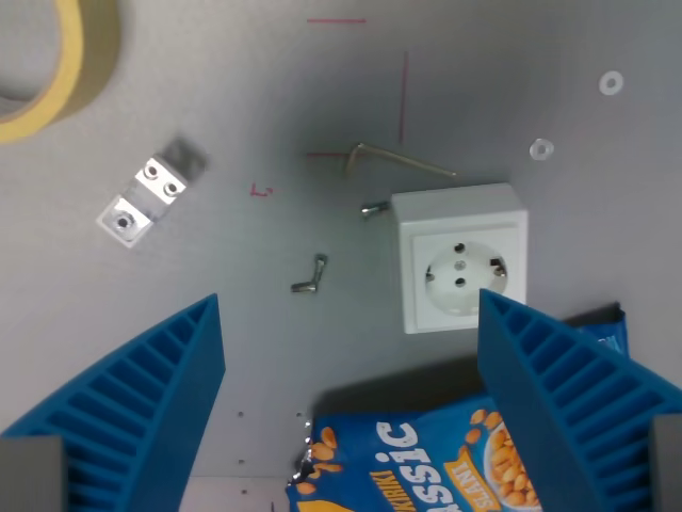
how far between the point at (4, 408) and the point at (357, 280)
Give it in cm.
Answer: It comes to 23.3 cm.
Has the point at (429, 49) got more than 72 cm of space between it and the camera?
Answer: no
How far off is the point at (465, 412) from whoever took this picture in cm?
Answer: It's roughly 35.0 cm from the lens.
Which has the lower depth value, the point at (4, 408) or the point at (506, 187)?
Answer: Pretty sure it's the point at (506, 187).
